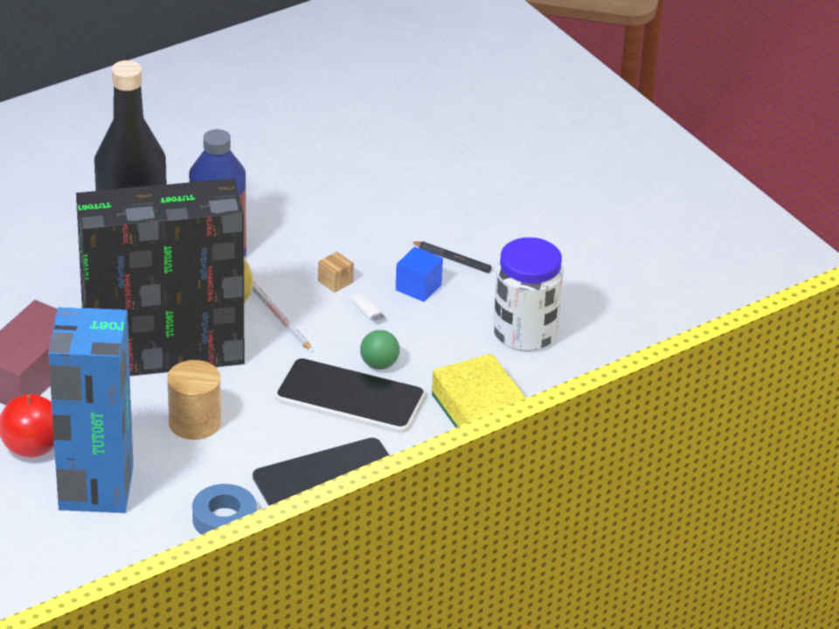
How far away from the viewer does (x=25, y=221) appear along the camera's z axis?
3171 millimetres

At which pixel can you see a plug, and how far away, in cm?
(368, 307), 305.6 cm

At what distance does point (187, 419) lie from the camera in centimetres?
287.6

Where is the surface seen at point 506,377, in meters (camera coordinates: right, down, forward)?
(0.091, 0.067, 2.933)

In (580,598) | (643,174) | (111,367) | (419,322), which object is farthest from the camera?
(643,174)

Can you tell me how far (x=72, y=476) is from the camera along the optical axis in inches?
109.19

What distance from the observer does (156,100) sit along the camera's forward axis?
3.37m

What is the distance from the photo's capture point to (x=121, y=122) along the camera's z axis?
9.544 ft

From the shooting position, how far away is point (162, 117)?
3.34m

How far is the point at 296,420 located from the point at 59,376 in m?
0.32

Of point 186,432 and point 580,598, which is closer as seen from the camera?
point 580,598

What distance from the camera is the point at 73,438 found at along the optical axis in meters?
2.74

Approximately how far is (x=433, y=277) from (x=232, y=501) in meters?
0.41

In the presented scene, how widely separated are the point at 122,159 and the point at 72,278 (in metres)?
0.22

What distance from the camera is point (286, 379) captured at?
2.96 m

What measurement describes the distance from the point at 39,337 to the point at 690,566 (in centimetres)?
76.3

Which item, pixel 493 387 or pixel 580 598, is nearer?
pixel 580 598

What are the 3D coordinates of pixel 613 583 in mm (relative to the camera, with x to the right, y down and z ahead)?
(176, 244, 2534)
